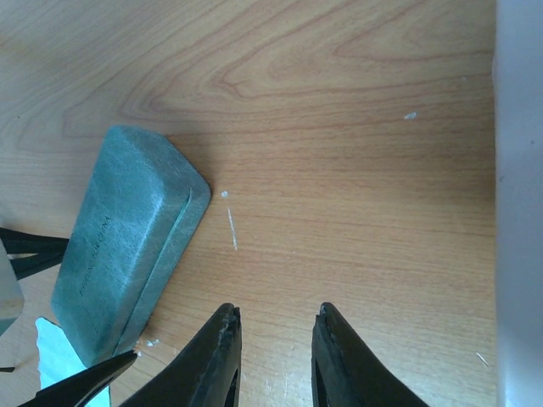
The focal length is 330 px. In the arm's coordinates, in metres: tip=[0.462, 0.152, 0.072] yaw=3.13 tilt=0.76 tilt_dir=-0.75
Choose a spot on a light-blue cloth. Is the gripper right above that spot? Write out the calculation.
Light-blue cloth: pixel (61, 364)
Spot straight below the gripper: (355, 276)
Error right in the image ≈ -0.295 m
Error up in the image ≈ -0.122 m
Image right, in the arm's axes = (cos(yaw), sin(yaw)) = (cos(3.13), sin(3.13)) = (-1.000, 0.012)
Image up, in the arm's axes = (-sin(yaw), cos(yaw)) = (-0.012, -1.000)
Move = error right · image right + error up · image up = -0.295 · (-1.000, 0.012) + (-0.122) · (-0.012, -1.000) = (0.296, 0.118) m
Target = tip + move = (0.462, 0.152) + (0.296, 0.118) = (0.758, 0.270) m
Length of the move = √(0.296² + 0.118²) = 0.319 m
Lined up (within 0.02 m)? 0.319 ≥ 0.02, so no
